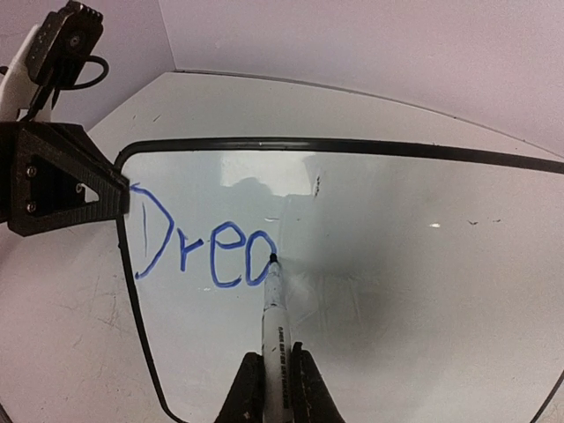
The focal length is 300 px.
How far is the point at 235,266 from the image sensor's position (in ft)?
0.479

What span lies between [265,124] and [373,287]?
1.282ft

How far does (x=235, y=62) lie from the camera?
0.656 meters

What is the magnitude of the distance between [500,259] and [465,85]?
0.464 m

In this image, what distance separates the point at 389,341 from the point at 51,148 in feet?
0.702

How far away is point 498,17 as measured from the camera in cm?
32.6

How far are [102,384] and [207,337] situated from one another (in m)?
0.182

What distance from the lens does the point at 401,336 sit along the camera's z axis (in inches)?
5.89

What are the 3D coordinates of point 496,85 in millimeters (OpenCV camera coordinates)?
(393, -226, 409)

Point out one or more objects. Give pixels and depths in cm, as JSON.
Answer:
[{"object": "whiteboard", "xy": [423, 264], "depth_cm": 13.7}]

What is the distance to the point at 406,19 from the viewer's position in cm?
41.7

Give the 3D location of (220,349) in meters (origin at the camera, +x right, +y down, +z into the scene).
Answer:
(-0.032, 0.079, 0.161)

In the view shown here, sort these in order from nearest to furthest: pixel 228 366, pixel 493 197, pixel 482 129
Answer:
pixel 493 197, pixel 228 366, pixel 482 129

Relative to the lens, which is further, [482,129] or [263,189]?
[482,129]

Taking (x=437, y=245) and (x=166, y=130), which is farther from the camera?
(x=166, y=130)

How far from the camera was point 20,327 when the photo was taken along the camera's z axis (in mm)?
272

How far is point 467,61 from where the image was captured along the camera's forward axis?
1.351 feet

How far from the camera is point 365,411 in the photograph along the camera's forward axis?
16.9 centimetres
